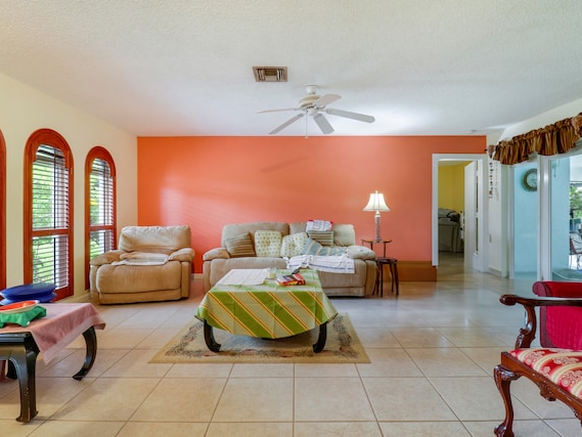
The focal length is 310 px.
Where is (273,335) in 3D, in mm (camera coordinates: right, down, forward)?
(-134, 906, 2410)

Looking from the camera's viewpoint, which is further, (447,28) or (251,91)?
(251,91)

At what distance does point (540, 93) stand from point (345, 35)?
2.57 meters

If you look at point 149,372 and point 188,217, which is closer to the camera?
point 149,372

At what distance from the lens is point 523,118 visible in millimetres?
4222

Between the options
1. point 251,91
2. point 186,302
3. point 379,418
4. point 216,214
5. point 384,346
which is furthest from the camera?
point 216,214

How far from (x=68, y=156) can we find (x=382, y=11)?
12.3 ft

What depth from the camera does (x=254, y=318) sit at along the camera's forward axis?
95.1 inches

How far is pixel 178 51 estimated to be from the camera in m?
2.46

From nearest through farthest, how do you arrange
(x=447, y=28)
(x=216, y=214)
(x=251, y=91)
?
(x=447, y=28)
(x=251, y=91)
(x=216, y=214)

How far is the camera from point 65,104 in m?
3.71

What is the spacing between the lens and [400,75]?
2.88m

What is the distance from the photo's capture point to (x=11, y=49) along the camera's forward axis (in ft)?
8.07

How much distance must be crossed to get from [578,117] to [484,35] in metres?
1.92

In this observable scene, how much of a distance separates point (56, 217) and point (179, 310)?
5.84ft

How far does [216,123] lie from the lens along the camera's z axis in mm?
4444

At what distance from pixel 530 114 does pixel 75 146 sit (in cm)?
584

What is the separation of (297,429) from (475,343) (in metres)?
1.84

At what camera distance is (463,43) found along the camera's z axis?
2.34m

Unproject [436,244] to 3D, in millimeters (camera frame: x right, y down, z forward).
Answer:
(2451, 435, 5225)

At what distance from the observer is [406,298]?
403cm

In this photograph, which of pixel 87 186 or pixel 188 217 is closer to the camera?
pixel 87 186

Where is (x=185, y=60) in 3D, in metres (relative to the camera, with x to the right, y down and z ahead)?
(-0.88, -1.32, 2.61)
